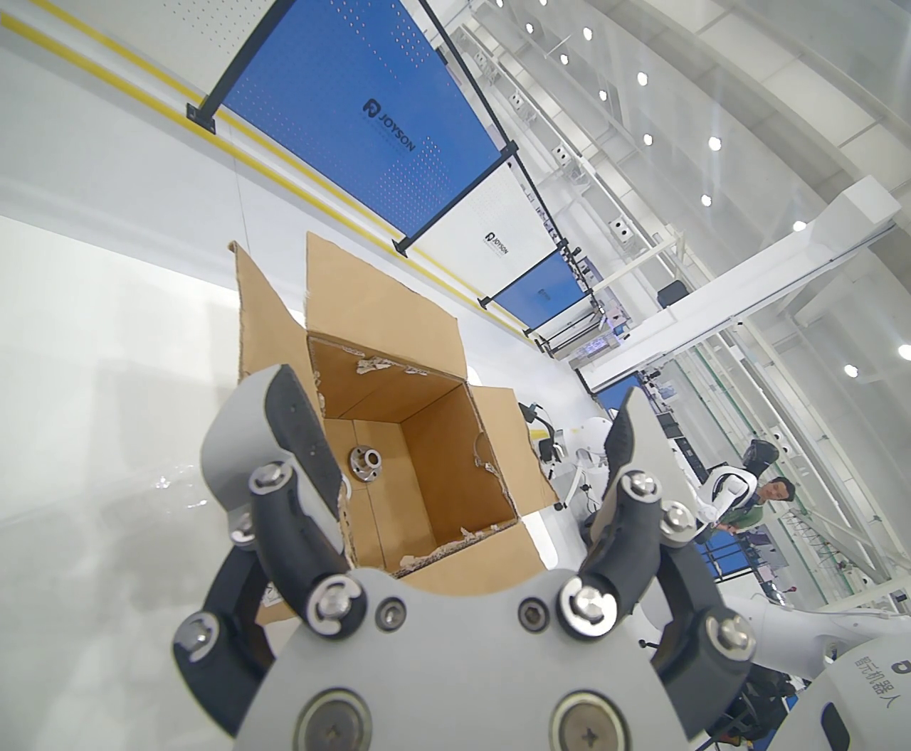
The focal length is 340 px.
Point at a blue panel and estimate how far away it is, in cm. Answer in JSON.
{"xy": [356, 121], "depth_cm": 186.0}
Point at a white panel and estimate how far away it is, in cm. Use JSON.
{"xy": [490, 234], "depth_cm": 297.0}
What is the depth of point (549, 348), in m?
5.190
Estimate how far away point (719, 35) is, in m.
4.057
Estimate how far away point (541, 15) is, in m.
5.382
